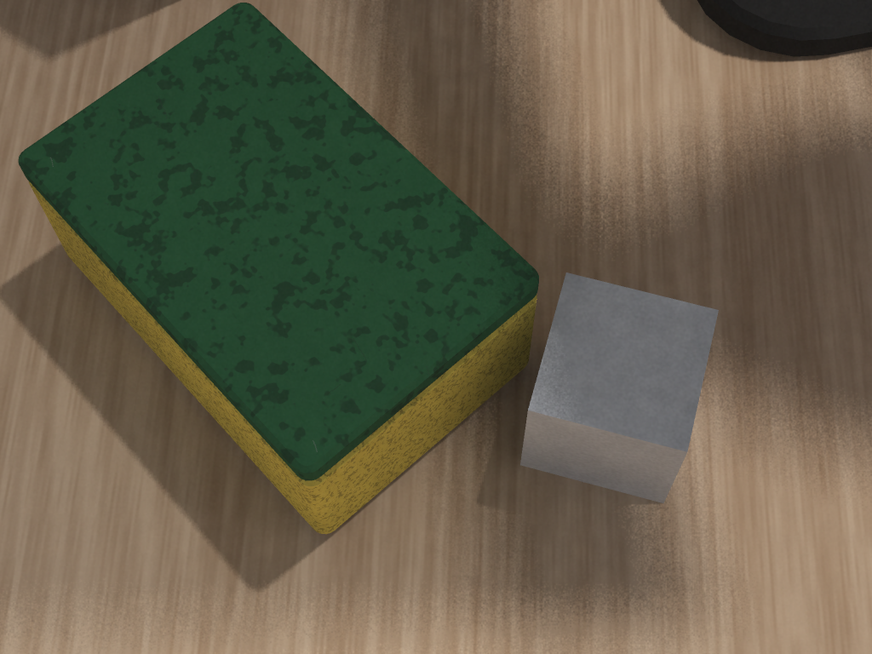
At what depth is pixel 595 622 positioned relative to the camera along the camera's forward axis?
25.6 cm

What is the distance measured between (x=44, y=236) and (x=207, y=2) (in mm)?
71

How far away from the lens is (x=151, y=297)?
244 millimetres

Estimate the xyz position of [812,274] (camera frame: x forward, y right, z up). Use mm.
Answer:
(288, 81, 11)

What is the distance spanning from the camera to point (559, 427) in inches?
9.72

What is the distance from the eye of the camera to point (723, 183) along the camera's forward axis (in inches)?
11.75

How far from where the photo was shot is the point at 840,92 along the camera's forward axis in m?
0.309

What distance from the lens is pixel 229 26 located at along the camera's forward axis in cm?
27.0

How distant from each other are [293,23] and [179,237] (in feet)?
0.296

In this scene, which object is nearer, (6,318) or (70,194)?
(70,194)

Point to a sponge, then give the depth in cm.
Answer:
[287, 261], 24.7 cm

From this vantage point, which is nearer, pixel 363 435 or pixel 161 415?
pixel 363 435

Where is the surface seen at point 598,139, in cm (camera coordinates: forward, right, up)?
(30.4, 3.7, 4.3)

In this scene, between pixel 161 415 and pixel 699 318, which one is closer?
pixel 699 318

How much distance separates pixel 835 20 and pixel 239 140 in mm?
142

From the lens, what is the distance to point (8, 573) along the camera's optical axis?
26.2 centimetres

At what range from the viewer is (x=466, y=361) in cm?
24.6

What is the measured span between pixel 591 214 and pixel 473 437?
0.059 metres
